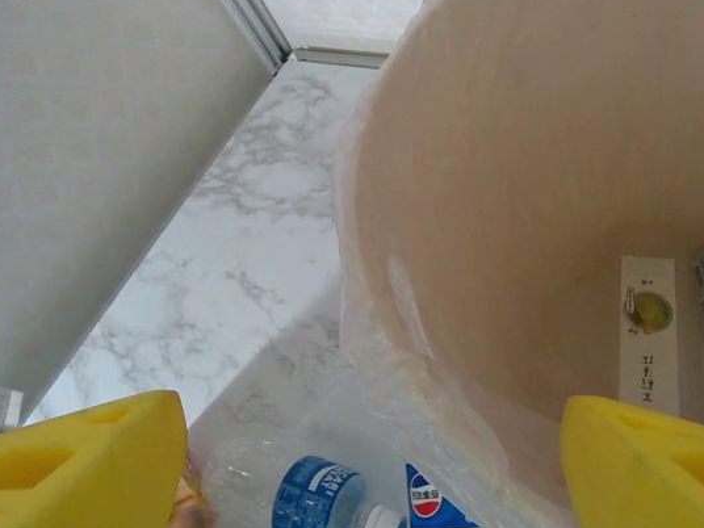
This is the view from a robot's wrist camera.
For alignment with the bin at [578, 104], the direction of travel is right.
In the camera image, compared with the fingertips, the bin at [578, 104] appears higher.
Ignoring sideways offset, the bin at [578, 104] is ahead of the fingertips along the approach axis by 21.6 centimeters.
